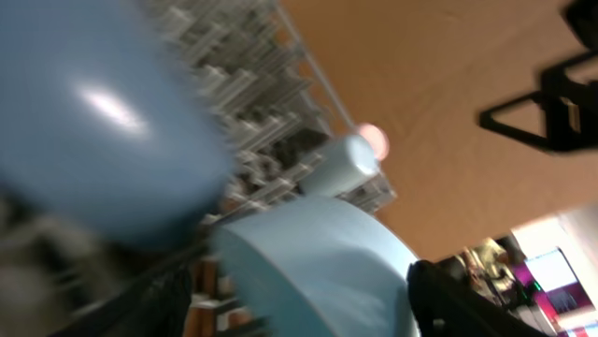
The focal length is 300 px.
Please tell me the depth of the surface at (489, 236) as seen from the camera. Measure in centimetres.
Its depth is about 74.0 centimetres.
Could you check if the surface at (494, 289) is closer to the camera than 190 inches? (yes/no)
Yes.
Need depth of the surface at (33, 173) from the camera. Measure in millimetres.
The surface at (33, 173) sits about 87 millimetres away.
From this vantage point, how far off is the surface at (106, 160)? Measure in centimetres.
The surface at (106, 160) sits about 9.7 centimetres away.
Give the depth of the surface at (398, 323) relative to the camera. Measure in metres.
Close to 0.095 metres.
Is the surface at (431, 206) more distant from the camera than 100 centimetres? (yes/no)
No.
